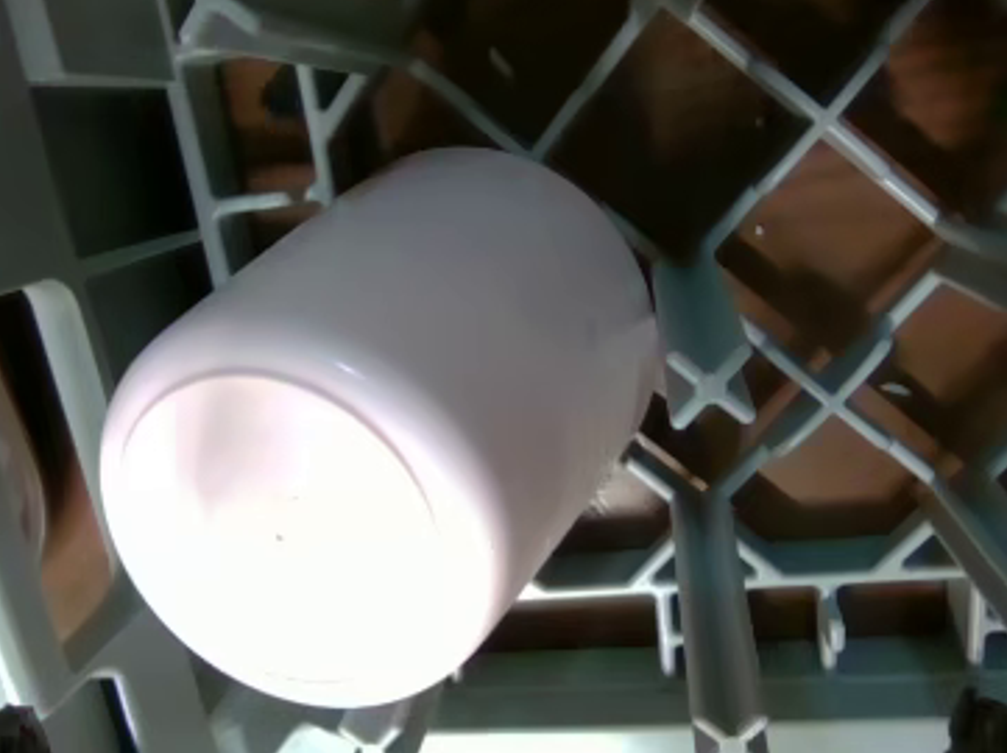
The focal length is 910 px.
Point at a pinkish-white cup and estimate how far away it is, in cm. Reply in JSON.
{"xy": [377, 414], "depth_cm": 10.1}
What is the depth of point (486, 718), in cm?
21.5
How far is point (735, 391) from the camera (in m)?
0.109
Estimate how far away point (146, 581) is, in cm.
12.2
